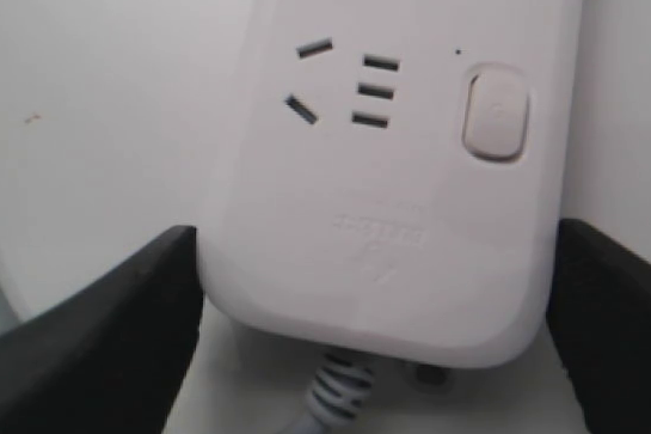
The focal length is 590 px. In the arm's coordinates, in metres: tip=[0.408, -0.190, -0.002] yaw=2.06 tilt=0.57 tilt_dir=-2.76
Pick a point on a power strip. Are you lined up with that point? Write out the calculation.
Power strip: at (395, 172)
Spot straight below the gripper: (377, 289)
Gap right in the image ≈ 0.003 m
Gap up in the image ≈ 0.022 m
Image right, in the arm's axes = (cos(yaw), sin(yaw)) = (cos(2.06), sin(2.06)) = (-0.470, 0.883)
Image up, in the arm's axes = (-sin(yaw), cos(yaw)) = (-0.883, -0.470)
Move = gap right × image right + gap up × image up = 0.003 × (-0.470, 0.883) + 0.022 × (-0.883, -0.470) = (-0.021, -0.008) m
Target = tip + move = (0.408, -0.190) + (-0.021, -0.008) = (0.387, -0.198) m
Distance to move = √((-0.021)² + (-0.008)²) = 0.022 m
Lined up (within 0.02 m)? 0.022 ≥ 0.02, so no
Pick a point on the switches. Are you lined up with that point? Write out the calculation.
Switches: at (497, 111)
Spot straight below the gripper: (377, 289)
Gap right in the image ≈ 0.023 m
Gap up in the image ≈ 0.035 m
Image right, in the arm's axes = (cos(yaw), sin(yaw)) = (cos(2.06), sin(2.06)) = (-0.470, 0.883)
Image up, in the arm's axes = (-sin(yaw), cos(yaw)) = (-0.883, -0.470)
Move = gap right × image right + gap up × image up = 0.023 × (-0.470, 0.883) + 0.035 × (-0.883, -0.470) = (-0.042, 0.004) m
Target = tip + move = (0.408, -0.190) + (-0.042, 0.004) = (0.366, -0.186) m
Distance to move = √((-0.042)² + 0.004²) = 0.042 m
Lined up (within 0.02 m)? 0.042 ≥ 0.02, so no
